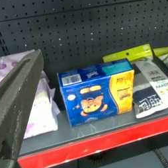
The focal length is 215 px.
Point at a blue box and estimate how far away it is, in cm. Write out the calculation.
Position in the image: (96, 92)
Edge pixels: (64, 100), (132, 83)
Size in pixels = √((132 − 64)² + (100 − 83)²) = 70 px
True size ≈ 15.4 cm
Distance = focal length × true size / size in pixels = 215 × 15.4 / 70 = 47.3 cm
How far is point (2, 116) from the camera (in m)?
0.082
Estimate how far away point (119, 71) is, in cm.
46.7
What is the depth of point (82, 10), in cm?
60.4
